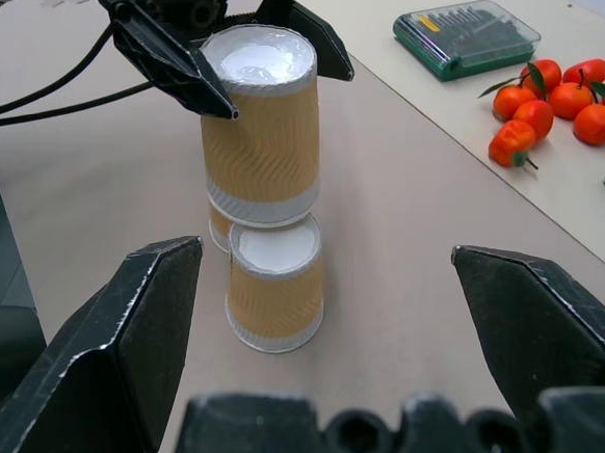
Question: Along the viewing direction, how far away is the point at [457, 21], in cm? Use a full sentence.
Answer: Relative to the camera, the point at [457, 21] sits at a depth of 49.9 centimetres.

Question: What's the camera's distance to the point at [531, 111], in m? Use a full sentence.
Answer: The depth of the point at [531, 111] is 0.378 metres.

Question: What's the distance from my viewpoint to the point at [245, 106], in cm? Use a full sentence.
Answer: The point at [245, 106] has a depth from the camera of 16.8 centimetres.

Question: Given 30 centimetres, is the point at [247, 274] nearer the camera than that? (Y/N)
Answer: Y

